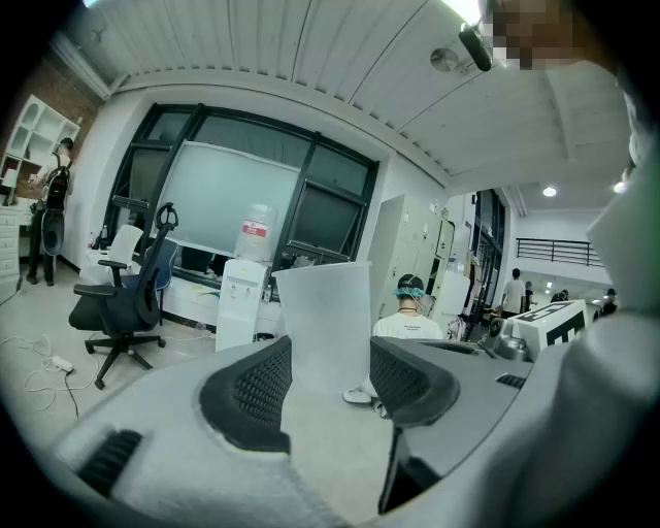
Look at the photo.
[request] Compute the depth of the spot at pixel (388, 234) in camera coordinates. I need it in feet. Leave out the unit.
[reply] 4.8
[request] Depth reading at the spot at pixel (210, 190) in feet? Leave out the unit.
[reply] 4.7
[request] Estimate the camera's range to the cup. I need it in feet. Leave out the unit.
[reply] 0.3
